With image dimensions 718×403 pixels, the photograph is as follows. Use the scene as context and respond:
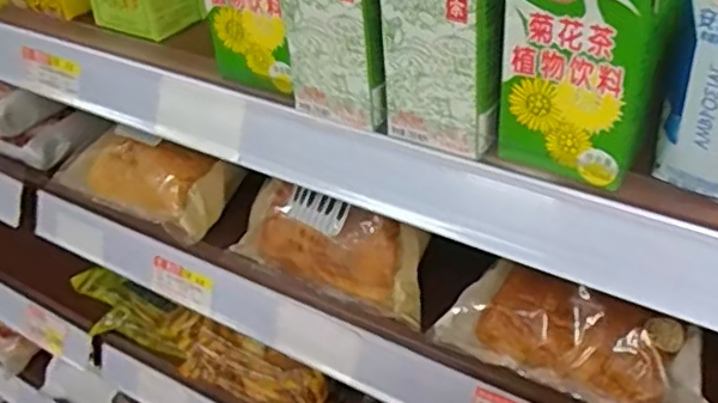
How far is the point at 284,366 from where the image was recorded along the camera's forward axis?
637 millimetres

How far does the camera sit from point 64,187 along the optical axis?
0.67 meters

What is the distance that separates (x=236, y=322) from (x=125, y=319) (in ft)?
0.84

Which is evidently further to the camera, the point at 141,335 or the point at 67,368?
the point at 67,368

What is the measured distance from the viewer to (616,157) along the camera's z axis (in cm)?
31.3

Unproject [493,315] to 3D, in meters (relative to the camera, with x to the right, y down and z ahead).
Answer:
(0.085, 0.071, 0.442)

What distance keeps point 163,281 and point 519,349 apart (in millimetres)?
307

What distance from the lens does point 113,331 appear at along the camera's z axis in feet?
2.62

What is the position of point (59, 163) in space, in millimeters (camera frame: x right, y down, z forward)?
(-272, -38, 694)

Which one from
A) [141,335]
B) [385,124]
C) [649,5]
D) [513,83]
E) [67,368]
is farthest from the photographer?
[67,368]

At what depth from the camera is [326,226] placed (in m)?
0.50

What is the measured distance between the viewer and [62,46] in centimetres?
51.9

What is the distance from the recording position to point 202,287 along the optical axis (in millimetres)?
583

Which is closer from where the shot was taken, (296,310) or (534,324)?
(534,324)

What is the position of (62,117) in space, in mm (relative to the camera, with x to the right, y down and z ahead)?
(-275, -81, 704)

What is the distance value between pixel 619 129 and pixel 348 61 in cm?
14.4

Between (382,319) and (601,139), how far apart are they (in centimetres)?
23.6

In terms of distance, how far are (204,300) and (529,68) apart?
0.36m

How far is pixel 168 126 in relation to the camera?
1.552 feet

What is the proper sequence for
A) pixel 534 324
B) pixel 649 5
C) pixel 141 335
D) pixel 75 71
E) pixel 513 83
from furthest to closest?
pixel 141 335, pixel 75 71, pixel 534 324, pixel 513 83, pixel 649 5

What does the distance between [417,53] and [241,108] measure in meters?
0.13

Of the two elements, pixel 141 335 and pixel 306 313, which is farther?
pixel 141 335

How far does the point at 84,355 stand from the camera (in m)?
0.83
